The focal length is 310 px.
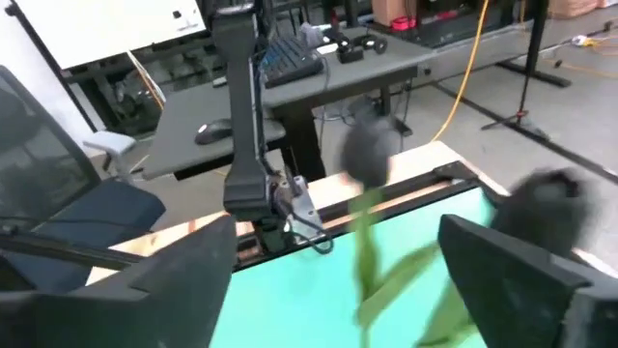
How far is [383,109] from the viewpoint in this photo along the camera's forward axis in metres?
2.610

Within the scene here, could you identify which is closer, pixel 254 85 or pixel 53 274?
pixel 254 85

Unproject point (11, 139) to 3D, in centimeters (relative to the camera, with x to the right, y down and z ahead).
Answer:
(-115.7, -12.9, 118.3)

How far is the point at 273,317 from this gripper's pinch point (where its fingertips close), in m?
0.386

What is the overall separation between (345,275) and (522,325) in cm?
42.1

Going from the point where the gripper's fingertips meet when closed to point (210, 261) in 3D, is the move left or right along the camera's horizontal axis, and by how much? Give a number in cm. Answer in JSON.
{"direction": "left", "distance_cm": 3.8}

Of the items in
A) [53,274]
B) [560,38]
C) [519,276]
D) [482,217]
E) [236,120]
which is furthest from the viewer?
[560,38]

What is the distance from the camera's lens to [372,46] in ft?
2.937

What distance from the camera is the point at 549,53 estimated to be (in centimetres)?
305.4

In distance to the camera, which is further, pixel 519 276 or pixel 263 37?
pixel 263 37

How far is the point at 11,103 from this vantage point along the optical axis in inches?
47.80

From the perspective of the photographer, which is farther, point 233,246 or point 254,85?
point 254,85

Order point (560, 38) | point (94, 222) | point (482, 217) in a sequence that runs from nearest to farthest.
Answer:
point (482, 217), point (94, 222), point (560, 38)

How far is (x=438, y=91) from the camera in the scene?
2.887m

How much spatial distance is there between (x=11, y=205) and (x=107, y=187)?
35.6 cm

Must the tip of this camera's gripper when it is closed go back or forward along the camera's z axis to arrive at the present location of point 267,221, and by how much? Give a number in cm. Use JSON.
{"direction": "forward", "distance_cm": 36.2}

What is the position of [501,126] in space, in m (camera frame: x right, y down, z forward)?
(1.337, -0.340, 2.241)

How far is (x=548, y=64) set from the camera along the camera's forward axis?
2865mm

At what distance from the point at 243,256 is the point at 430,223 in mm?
316

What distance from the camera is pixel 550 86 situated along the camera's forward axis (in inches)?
100.15

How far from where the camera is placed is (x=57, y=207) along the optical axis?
1.269 meters

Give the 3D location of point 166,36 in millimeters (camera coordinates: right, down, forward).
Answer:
(-1247, -1150, 2611)

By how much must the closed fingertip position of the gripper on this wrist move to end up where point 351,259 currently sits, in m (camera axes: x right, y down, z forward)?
(0.046, 0.117, 0.386)

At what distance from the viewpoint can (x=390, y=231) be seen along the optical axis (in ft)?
1.714

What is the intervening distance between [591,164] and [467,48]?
85.78 inches

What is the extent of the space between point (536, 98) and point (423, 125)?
91.9cm

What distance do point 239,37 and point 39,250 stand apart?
0.389 m
